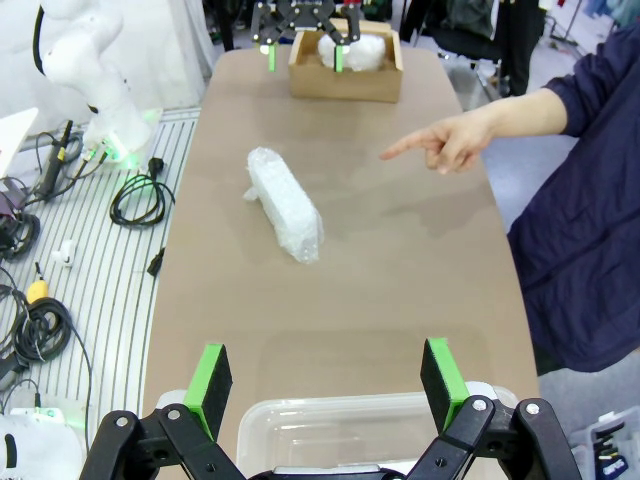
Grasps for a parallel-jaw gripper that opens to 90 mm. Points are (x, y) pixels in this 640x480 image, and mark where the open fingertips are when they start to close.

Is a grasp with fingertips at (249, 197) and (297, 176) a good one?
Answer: Yes

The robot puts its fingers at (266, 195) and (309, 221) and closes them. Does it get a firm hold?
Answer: No

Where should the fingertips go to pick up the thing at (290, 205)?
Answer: [[256, 208], [309, 192]]

